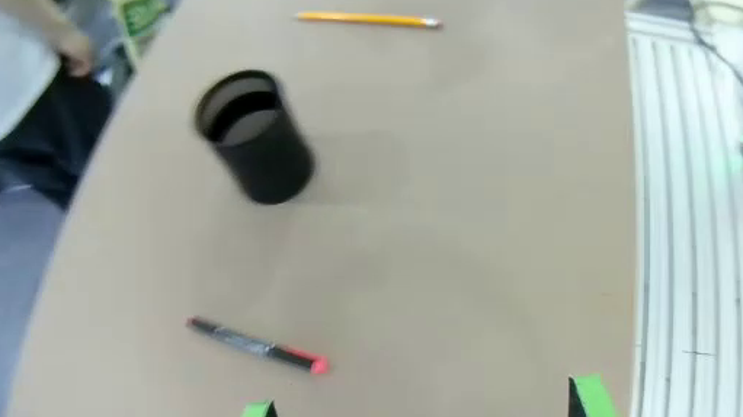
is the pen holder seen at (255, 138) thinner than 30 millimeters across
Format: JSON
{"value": false}
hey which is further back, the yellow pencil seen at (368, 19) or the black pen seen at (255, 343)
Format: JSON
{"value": "yellow pencil"}
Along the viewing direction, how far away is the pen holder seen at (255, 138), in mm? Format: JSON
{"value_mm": 406}
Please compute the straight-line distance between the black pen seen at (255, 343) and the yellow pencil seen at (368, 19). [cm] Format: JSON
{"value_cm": 38.8}
